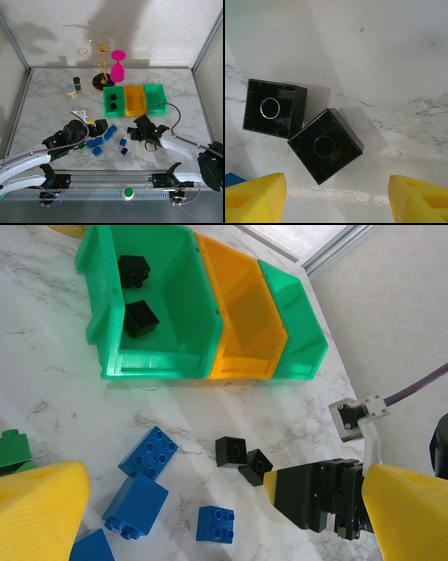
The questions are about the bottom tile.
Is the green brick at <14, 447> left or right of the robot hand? Left
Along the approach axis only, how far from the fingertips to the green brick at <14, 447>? ~2.7 in
